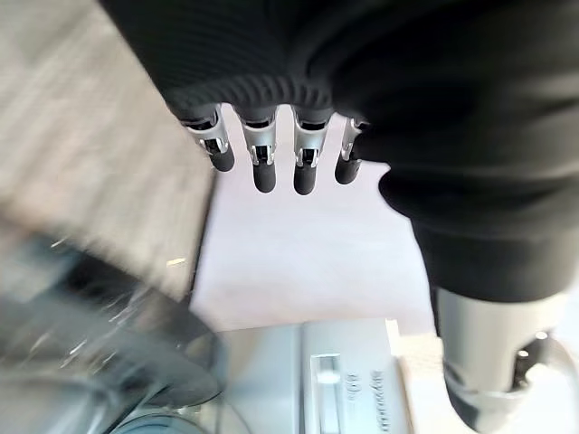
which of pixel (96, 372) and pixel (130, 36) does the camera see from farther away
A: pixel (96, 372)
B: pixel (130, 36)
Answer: A
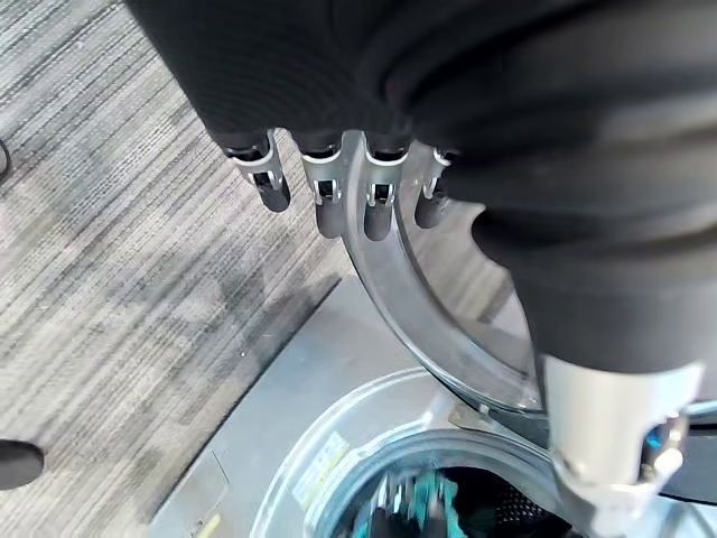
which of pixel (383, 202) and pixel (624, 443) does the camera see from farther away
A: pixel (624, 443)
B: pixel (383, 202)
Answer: B
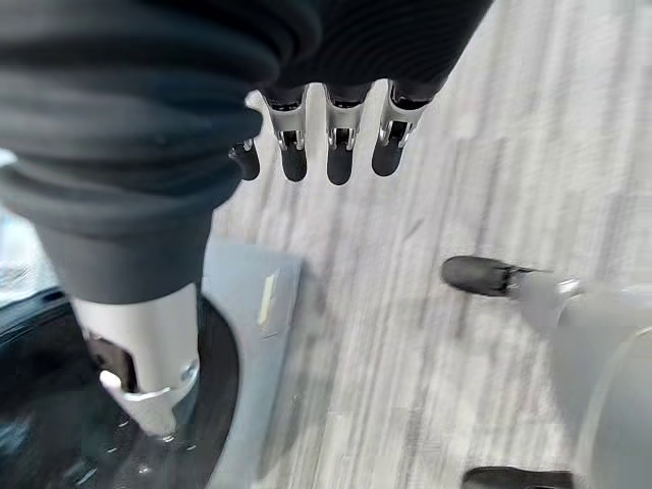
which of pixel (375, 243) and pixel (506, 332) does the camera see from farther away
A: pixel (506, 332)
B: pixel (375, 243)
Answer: B
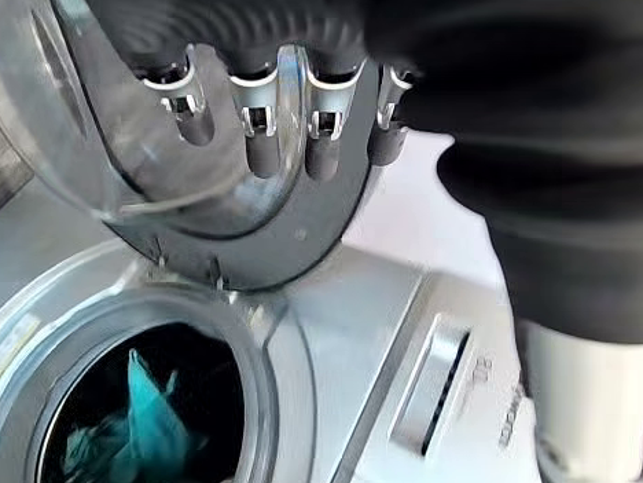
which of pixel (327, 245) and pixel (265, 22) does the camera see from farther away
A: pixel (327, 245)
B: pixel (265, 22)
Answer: A
